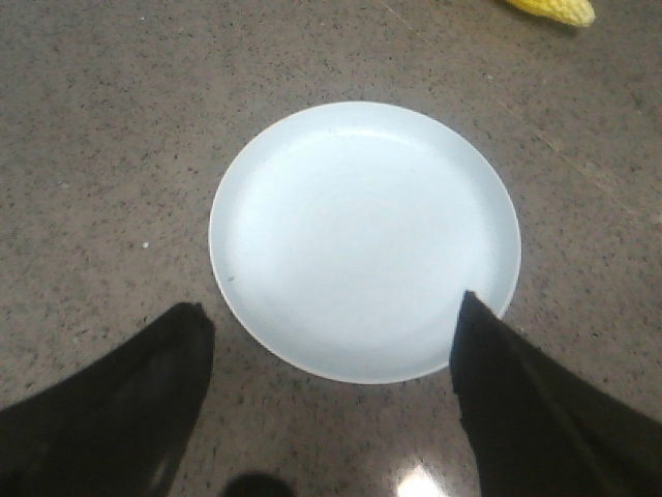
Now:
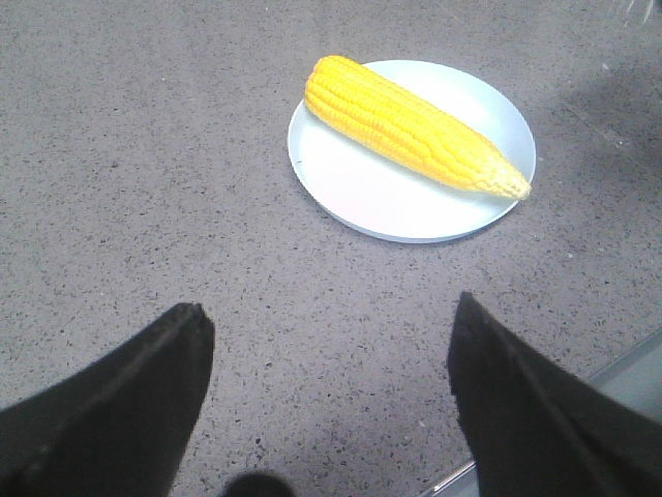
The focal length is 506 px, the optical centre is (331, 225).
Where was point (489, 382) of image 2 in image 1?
on the gripper
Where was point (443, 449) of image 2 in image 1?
out of view
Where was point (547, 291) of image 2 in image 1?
hidden
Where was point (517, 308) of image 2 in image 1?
hidden
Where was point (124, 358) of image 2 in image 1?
on the gripper
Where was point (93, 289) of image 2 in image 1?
out of view
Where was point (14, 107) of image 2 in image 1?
out of view
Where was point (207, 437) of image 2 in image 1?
out of view
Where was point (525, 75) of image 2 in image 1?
[485, 92]
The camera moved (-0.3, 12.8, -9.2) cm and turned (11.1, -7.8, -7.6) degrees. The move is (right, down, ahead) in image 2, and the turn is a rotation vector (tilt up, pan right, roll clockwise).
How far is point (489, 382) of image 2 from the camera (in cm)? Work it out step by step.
Same point in image 1: it moves with the camera, so can't triangulate
Estimated depth: about 9.7 cm
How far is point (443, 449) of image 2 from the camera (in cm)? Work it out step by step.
Same point in image 1: out of view, so can't triangulate
Estimated depth: about 27.1 cm
